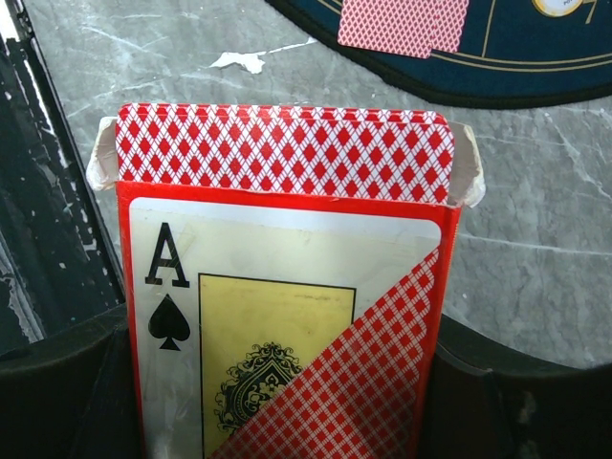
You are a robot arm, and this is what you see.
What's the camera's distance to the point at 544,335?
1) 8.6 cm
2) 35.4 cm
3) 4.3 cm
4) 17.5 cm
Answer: 2) 35.4 cm
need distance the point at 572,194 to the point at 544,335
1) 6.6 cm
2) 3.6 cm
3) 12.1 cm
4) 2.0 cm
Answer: 3) 12.1 cm
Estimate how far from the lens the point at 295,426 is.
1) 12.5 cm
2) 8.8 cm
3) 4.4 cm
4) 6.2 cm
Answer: 2) 8.8 cm
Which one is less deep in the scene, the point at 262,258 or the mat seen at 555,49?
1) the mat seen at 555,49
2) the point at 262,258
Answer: 2) the point at 262,258
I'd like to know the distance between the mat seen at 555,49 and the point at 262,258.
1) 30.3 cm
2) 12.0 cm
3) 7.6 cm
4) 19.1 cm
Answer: 1) 30.3 cm
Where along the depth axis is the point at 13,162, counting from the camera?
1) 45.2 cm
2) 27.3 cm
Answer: 2) 27.3 cm
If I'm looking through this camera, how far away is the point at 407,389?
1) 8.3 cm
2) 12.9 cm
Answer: 1) 8.3 cm
